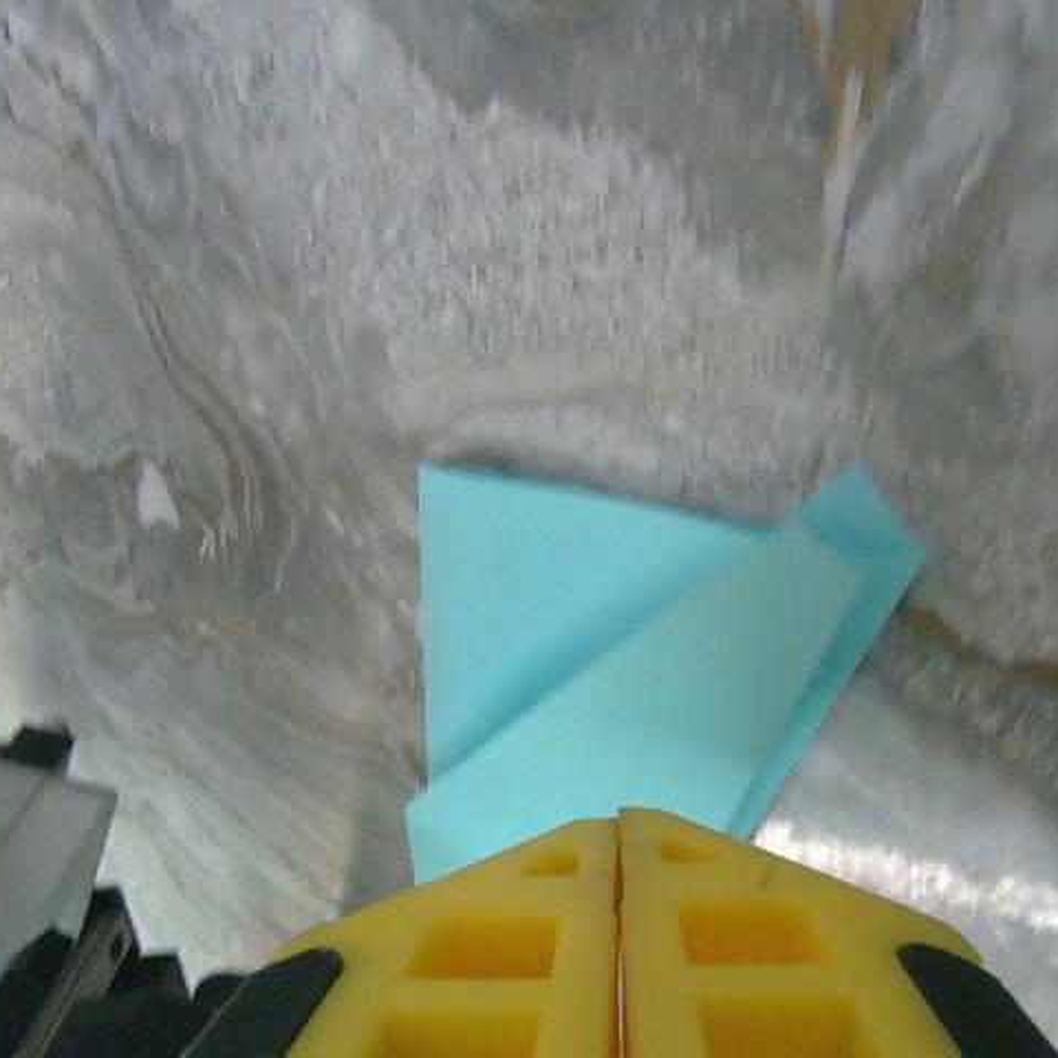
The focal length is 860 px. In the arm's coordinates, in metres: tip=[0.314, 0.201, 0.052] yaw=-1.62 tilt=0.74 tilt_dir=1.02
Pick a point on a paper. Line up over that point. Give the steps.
Paper: at (631, 651)
Where the gripper would land: (771, 760)
Offset right in the picture: about -0.023 m
Offset up in the picture: about 0.012 m
Picture right, in the arm's axes = (cos(yaw), sin(yaw)) = (cos(-1.62), sin(-1.62)) = (-0.049, -0.999)
Picture up, in the arm's axes = (-sin(yaw), cos(yaw)) = (0.999, -0.049)
Move = offset right * picture right + offset up * picture up = -0.023 * (-0.049, -0.999) + 0.012 * (0.999, -0.049) = (0.013, 0.022) m
Goal = tip + move = (0.314, 0.201) + (0.013, 0.022) = (0.327, 0.223) m
Length of the move = sqrt(0.013^2 + 0.022^2) = 0.026 m
Lined up before moving (within 0.02 m)? 0.026 >= 0.02, so no
